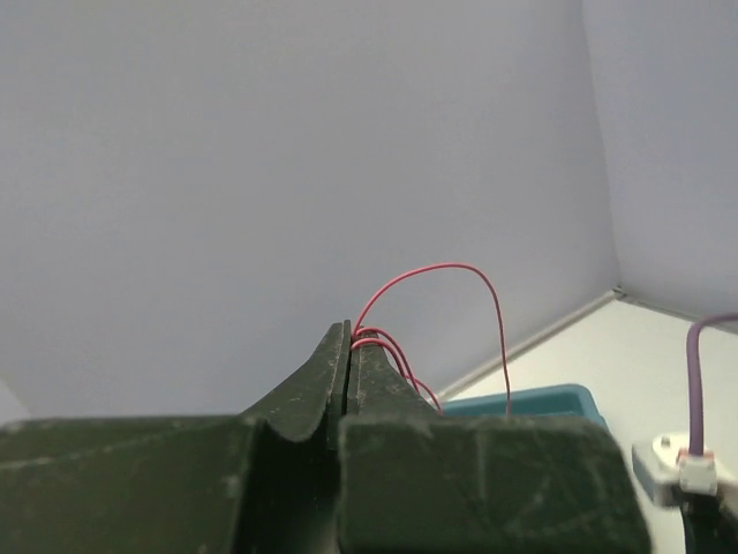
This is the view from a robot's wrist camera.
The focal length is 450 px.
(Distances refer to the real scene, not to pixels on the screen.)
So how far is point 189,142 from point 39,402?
about 45 cm

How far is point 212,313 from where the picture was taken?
about 74 cm

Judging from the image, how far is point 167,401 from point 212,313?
about 17 cm

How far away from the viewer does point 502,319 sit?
about 99 cm

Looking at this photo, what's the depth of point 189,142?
about 66 cm

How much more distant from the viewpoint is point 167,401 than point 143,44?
about 14 cm

